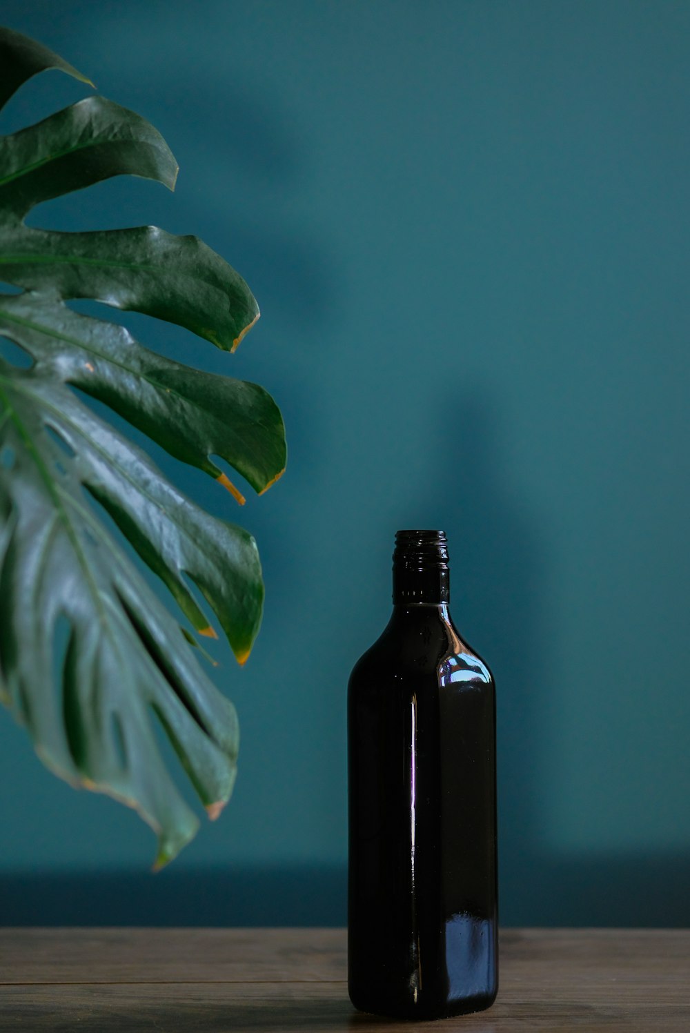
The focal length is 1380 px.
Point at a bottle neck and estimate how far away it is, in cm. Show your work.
Pixel: (421, 569)
Edge pixels: (419, 531), (421, 605)
Span in pixels = √((421 − 419)² + (605 − 531)²) = 74 px
Actual span ≈ 4.2 cm
Distance from the camera = focal length × actual span ÷ span in pixels = 1380 × 4.2 ÷ 74 = 78.3 cm
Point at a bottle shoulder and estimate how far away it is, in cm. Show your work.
Pixel: (421, 653)
Edge pixels: (363, 653), (480, 657)
Span in pixels = √((480 − 363)² + (657 − 653)²) = 117 px
Actual span ≈ 6.6 cm
Distance from the camera = focal length × actual span ÷ span in pixels = 1380 × 6.6 ÷ 117 = 77.8 cm
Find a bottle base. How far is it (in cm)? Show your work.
Pixel: (421, 1007)
Edge pixels: (355, 1007), (490, 1005)
Span in pixels = √((490 − 355)² + (1007 − 1005)²) = 135 px
Actual span ≈ 7.5 cm
Distance from the camera = focal length × actual span ÷ span in pixels = 1380 × 7.5 ÷ 135 = 76.7 cm
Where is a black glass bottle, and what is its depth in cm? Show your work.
Pixel: (423, 804)
Edge pixels: (419, 531), (423, 1014)
Span in pixels = √((423 − 419)² + (1014 − 531)²) = 483 px
Actual span ≈ 26.8 cm
Distance from the camera = focal length × actual span ÷ span in pixels = 1380 × 26.8 ÷ 483 = 76.6 cm
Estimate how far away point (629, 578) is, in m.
1.034
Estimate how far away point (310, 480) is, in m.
1.039
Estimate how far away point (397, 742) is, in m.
0.764
